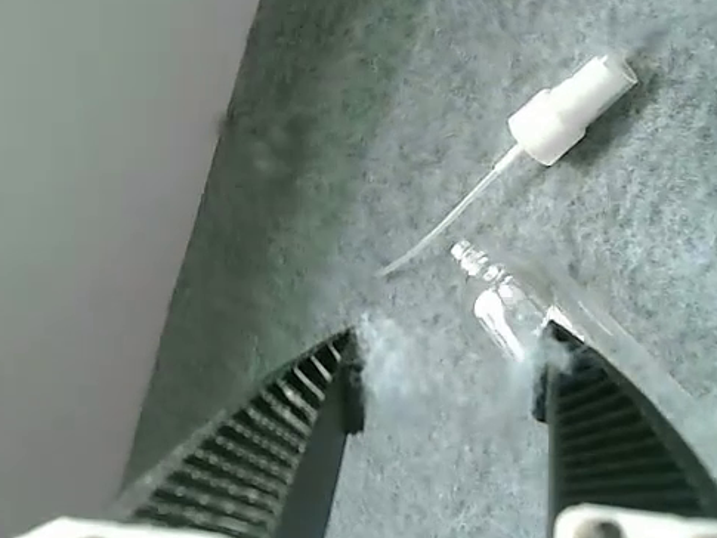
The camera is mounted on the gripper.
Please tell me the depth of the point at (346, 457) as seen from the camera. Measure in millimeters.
333
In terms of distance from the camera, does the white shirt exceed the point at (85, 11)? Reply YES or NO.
can't see any white shirt
